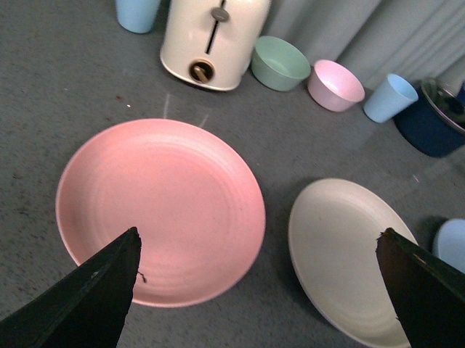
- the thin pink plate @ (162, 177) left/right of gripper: left
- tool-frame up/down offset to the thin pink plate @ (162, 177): down by 111 mm
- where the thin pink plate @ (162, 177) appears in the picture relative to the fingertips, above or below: above
